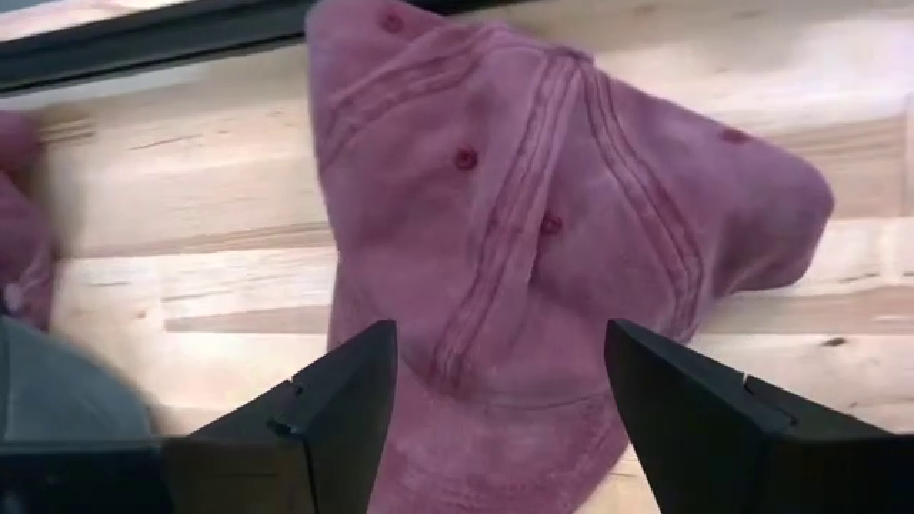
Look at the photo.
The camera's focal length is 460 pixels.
In the wrist camera image, the vertical offset of the maroon cap @ x=556, y=214 from the gripper's pointing line is 1.5 centimetres up.
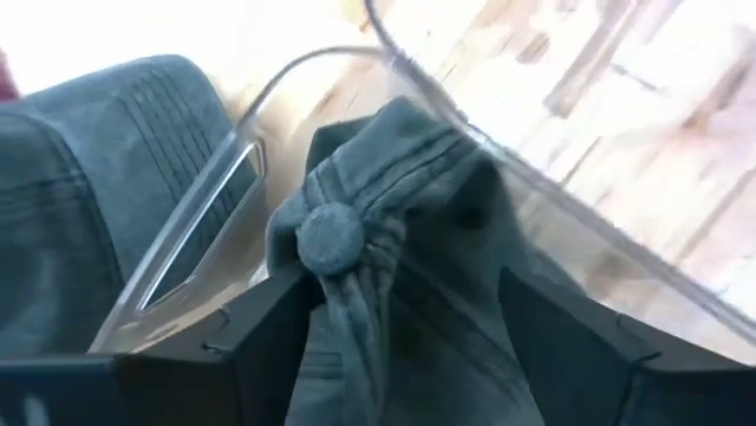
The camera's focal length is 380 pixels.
In the wrist camera image, the vertical offset of the grey hat @ x=402, y=213 from the gripper's pointing line is 1.9 centimetres up.
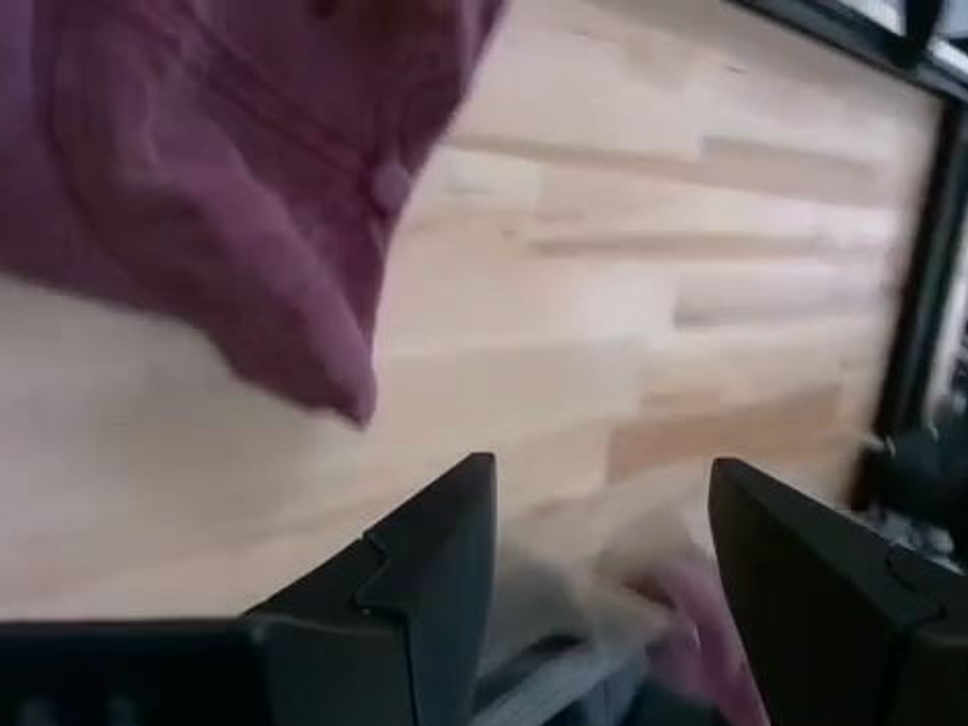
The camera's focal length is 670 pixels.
In the wrist camera image, the vertical offset of the maroon hat @ x=208, y=165 from the gripper's pointing line is 4.8 centimetres up.
